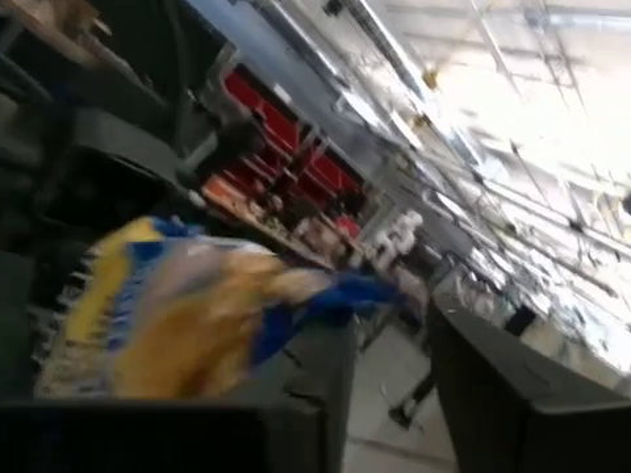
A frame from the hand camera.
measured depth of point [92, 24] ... 113.2 in
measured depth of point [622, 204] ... 147.9 in
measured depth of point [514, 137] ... 177.2 in
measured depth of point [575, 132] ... 146.1 in
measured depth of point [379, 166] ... 210.9 in
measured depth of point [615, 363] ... 160.1 in
